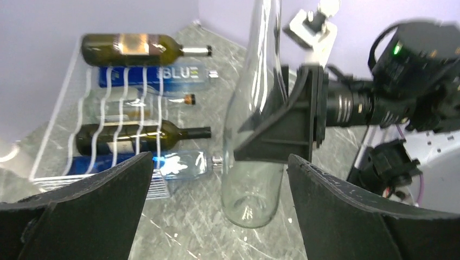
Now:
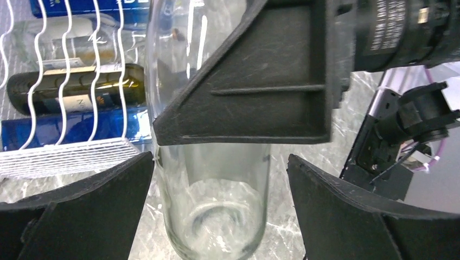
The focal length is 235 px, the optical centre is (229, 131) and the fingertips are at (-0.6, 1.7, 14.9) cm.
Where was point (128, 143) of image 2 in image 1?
[161, 176]
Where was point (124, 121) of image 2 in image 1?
[158, 161]
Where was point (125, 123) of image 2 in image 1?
[158, 162]
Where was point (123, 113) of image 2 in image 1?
[157, 155]
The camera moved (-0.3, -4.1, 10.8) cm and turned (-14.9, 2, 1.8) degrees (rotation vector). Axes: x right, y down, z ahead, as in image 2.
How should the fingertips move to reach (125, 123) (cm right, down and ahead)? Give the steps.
In image 1: (158, 162)
Lens distortion: small
Without the rotation = (158, 162) rotated by (14.9, -2, -1.8) degrees = (149, 103)
Shift in x = 149 - 125 = 24 px
Pixels from centre = 149 - 229 = -80 px
Depth = (focal length * move right - pixels from centre * move ahead) / shift = (235 * (-0.3) - (-80) * 10.8) / 24 = (-70.5 - (-864)) / 24 = 793.5 / 24 = 33.1 cm
Right of the camera = (x - centre x) * depth / focal length = (125 - 229) * 33.1 / 235 = -14.6 cm
Down from the camera = (y - centre y) * depth / focal length = (123 - 131) * 33.1 / 235 = -1.1 cm
From the fingertips = (right, down, depth) - fingertips = (-14.6, -1.1, 33.1) - (-0.6, 1.7, 14.9) = (-14.0, -2.8, 18.2) cm
Between the fingers? no
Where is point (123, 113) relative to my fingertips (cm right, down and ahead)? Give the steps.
In image 1: (157, 155)
Lens distortion: small
Without the rotation = (157, 155) rotated by (14.9, -2, -1.8) degrees = (147, 96)
Shift in x = 147 - 123 = 24 px
Pixels from centre = 147 - 229 = -82 px
Depth = (focal length * move right - pixels from centre * move ahead) / shift = (235 * (-0.3) - (-82) * 10.8) / 24 = (-70.5 - (-885.6)) / 24 = 815.1 / 24 = 34.0 cm
Right of the camera = (x - centre x) * depth / focal length = (123 - 229) * 34.0 / 235 = -15.3 cm
Down from the camera = (y - centre y) * depth / focal length = (113 - 131) * 34.0 / 235 = -2.6 cm
From the fingertips = (right, down, depth) - fingertips = (-15.3, -2.6, 34.0) - (-0.6, 1.7, 14.9) = (-14.7, -4.3, 19.1) cm
Between the fingers? no
